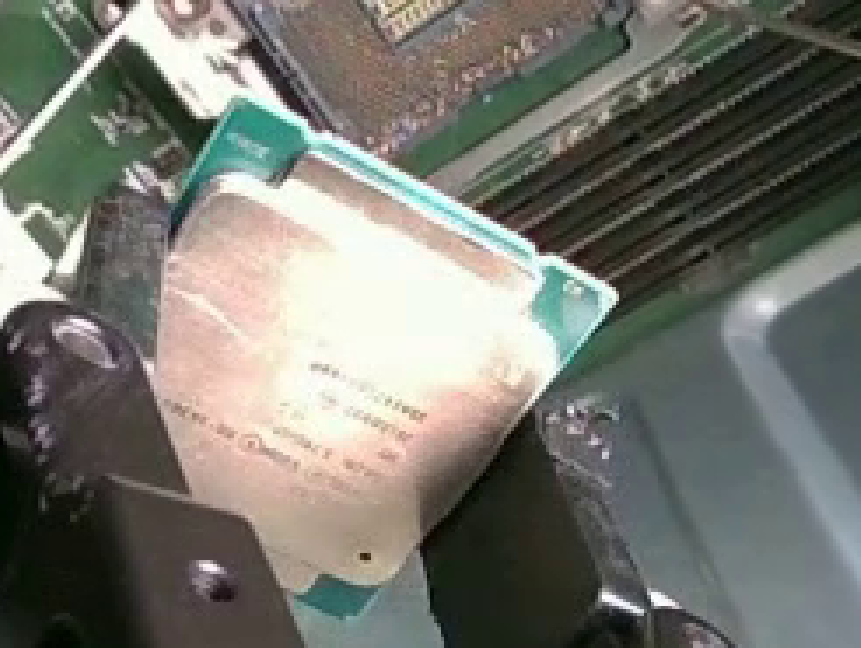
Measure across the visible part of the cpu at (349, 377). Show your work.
Actual size ≈ 4.1 cm
Edge pixels: (163, 264), (488, 463)
Apparent size = √((488 - 163)² + (463 - 264)²) = 381 px
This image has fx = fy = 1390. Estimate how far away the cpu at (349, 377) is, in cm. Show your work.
Distance = focal length · actual size / apparent size = 1390 · 4.1 / 381 = 15.0 cm
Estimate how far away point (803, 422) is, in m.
0.255
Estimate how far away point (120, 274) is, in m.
0.135
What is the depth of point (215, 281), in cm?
13.9
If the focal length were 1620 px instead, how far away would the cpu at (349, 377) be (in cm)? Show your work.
Distance = focal length · actual size / apparent size = 1620 · 4.1 / 381 = 17.4 cm
